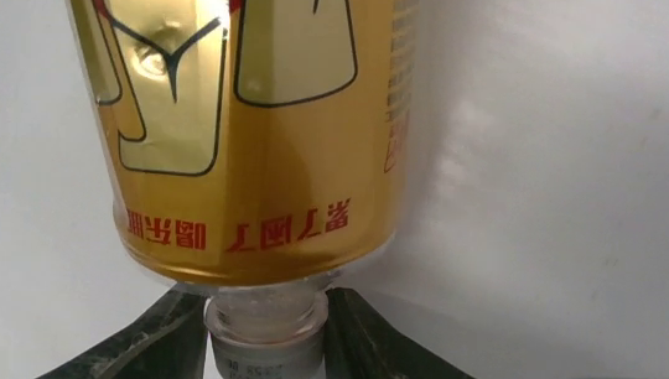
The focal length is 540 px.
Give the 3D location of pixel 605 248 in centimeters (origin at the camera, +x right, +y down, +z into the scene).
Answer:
(6.3, 1.4, 13.3)

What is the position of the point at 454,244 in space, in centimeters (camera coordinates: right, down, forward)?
(3.0, 1.5, 14.2)

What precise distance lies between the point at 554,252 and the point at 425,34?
0.06 m

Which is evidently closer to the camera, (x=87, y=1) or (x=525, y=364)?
(x=87, y=1)

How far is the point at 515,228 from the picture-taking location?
5.43 inches

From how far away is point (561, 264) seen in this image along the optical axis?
5.32 inches

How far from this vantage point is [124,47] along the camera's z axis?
8.4 centimetres

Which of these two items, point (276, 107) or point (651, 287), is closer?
point (276, 107)

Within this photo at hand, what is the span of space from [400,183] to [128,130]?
0.06 meters

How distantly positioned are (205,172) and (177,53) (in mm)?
20

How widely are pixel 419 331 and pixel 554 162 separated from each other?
54mm

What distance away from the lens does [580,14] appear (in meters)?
0.13

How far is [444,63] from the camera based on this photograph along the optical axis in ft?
0.47

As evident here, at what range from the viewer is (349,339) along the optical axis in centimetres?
10.3

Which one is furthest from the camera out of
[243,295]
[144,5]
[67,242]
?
[67,242]

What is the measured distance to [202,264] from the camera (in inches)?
3.75

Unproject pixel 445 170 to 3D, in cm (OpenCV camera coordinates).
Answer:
(2.8, -0.5, 14.2)

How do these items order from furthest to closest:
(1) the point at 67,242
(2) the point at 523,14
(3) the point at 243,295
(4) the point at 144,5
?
(1) the point at 67,242 → (2) the point at 523,14 → (3) the point at 243,295 → (4) the point at 144,5

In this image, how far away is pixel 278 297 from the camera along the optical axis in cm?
11.5

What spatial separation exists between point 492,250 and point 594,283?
0.02 m

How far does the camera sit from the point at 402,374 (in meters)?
0.08

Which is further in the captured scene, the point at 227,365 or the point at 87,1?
the point at 227,365

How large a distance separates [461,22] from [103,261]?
0.13 meters
